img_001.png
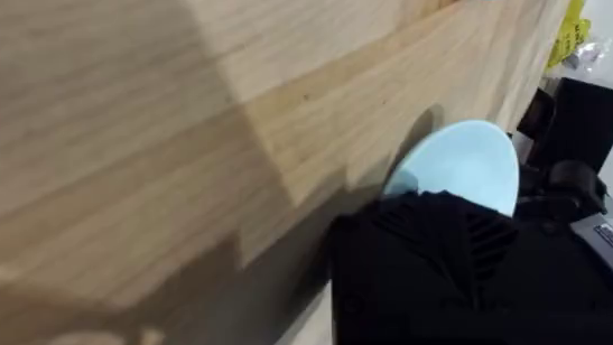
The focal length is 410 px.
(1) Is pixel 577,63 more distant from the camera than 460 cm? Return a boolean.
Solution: False
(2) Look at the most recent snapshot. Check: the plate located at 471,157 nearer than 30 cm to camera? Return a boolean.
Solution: True
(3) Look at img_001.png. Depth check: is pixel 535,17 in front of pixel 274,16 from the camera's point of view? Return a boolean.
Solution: False
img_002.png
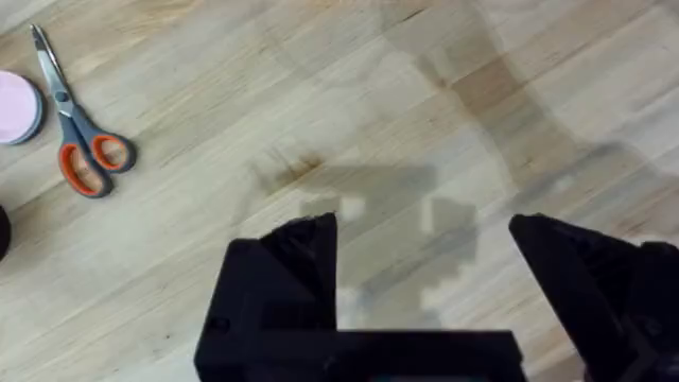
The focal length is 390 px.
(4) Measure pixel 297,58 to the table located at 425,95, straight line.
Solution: 15.1 cm
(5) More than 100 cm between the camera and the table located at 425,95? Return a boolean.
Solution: False
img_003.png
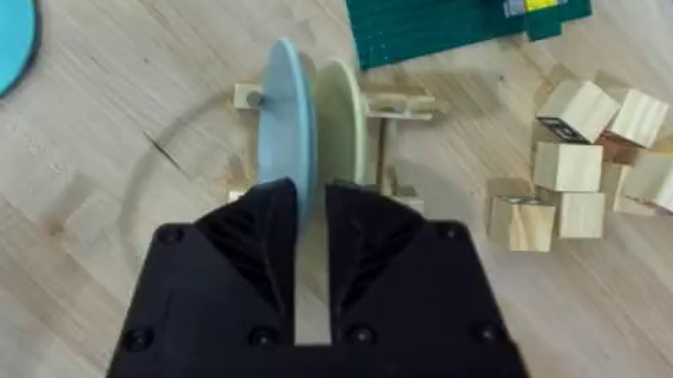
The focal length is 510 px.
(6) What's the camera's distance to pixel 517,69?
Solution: 34.6 cm
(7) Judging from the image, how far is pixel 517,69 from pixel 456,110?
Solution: 5.0 cm
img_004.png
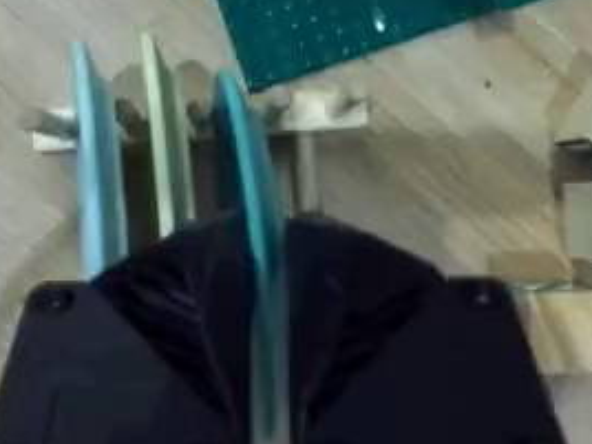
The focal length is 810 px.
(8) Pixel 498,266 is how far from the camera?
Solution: 33.2 cm
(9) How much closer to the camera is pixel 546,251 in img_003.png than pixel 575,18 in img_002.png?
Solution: 10.2 cm
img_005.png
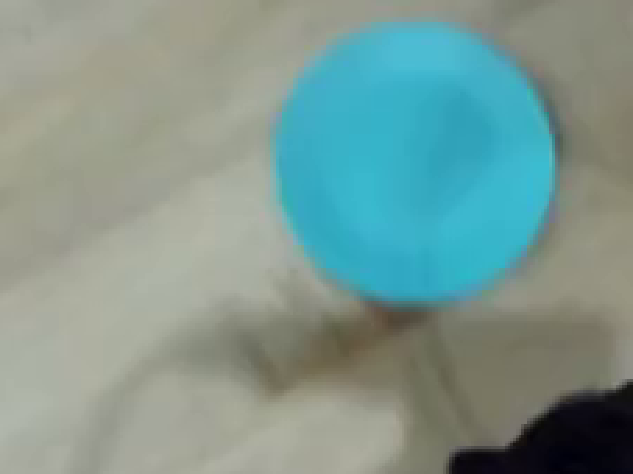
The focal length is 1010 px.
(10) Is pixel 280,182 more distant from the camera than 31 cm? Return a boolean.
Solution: True
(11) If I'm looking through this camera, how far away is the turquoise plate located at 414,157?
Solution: 42.3 cm
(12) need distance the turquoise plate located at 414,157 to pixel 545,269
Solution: 7.1 cm
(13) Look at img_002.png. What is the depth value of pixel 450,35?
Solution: 43.9 cm
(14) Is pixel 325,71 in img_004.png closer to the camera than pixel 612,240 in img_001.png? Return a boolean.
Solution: True
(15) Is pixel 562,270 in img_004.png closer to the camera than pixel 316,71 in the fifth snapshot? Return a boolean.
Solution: True
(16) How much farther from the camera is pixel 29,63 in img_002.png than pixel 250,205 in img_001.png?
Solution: 33.9 cm
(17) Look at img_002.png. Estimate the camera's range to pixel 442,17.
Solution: 44.0 cm
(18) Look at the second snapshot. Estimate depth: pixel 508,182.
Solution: 43.4 cm
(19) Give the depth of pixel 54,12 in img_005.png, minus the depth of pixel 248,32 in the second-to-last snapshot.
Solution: 13.1 cm
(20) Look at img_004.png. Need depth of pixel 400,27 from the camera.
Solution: 32.0 cm
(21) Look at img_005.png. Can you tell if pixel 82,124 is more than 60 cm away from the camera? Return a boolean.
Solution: False
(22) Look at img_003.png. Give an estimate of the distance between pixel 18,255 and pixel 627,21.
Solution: 43.4 cm
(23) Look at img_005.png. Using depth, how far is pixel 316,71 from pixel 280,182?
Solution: 4.9 cm
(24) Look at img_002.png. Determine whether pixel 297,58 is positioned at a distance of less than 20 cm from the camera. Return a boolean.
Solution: False
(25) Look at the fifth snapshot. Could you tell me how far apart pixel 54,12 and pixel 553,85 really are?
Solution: 20.9 cm
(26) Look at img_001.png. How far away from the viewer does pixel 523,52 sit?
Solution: 48.0 cm
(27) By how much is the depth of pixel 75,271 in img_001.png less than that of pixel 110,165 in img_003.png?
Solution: 24.8 cm
